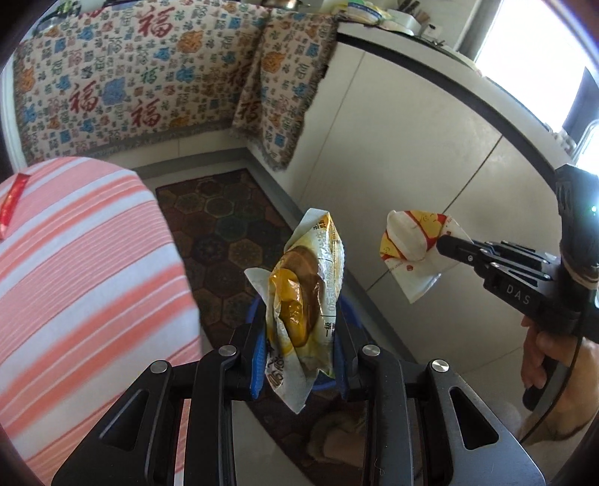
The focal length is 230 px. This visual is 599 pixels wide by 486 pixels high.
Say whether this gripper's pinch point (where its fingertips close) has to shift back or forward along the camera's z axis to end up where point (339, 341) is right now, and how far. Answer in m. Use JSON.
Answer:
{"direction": "back", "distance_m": 0.047}

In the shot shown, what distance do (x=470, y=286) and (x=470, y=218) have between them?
0.597ft

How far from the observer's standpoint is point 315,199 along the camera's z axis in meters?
0.768

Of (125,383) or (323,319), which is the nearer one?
(323,319)

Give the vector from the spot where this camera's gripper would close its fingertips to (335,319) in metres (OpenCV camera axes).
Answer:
(0.017, -0.002, -0.033)

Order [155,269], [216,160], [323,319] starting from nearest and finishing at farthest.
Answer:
[323,319] → [155,269] → [216,160]

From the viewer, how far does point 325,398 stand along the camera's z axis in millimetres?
545

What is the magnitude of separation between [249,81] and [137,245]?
29.87 inches

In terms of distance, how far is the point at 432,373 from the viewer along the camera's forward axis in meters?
0.056

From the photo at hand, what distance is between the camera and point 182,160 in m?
0.835

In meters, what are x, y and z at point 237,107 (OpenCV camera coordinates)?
(-0.229, -0.527, 0.744)

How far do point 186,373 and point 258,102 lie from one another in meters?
0.915

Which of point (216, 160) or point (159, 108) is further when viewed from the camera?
point (216, 160)

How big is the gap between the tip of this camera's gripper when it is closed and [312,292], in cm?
3.6

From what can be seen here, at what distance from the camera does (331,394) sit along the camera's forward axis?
1.828ft

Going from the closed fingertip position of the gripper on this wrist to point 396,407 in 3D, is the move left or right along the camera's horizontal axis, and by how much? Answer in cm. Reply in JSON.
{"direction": "right", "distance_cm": 2.7}

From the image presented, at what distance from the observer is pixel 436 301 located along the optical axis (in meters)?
0.549

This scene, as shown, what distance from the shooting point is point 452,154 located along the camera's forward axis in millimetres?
370

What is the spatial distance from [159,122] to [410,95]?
0.803 m

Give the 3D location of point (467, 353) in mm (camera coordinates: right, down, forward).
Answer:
(463, 292, 451)

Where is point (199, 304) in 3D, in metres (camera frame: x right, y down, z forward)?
(-0.286, 0.171, 0.618)

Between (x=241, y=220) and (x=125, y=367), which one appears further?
(x=241, y=220)

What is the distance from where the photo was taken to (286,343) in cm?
9.2

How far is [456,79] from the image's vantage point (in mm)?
289

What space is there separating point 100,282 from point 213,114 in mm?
832

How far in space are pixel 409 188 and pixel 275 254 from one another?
503 mm

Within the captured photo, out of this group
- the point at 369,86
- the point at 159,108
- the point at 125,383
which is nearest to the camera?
the point at 125,383
